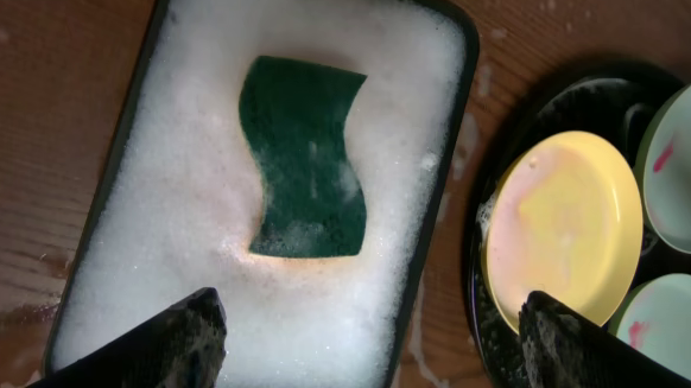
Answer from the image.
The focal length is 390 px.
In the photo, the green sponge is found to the left of the gripper.
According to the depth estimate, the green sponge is 22 cm from the camera.
